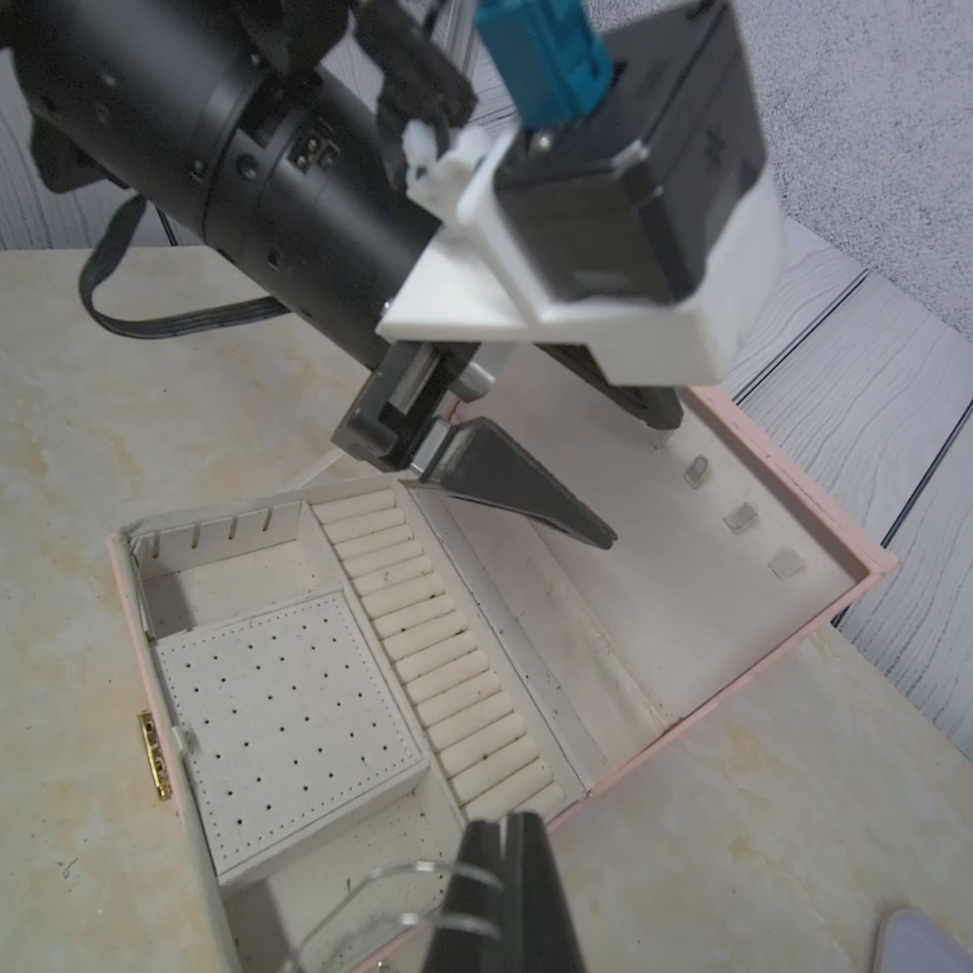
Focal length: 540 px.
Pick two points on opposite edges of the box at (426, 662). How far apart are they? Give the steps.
Physical size ≈ 30.0 cm
Opposite edges: (168, 778), (817, 487)
Apparent size = sqrt((817 - 168)^2 + (778 - 487)^2) = 711 px
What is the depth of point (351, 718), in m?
0.28
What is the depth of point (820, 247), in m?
0.51
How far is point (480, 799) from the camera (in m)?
0.29
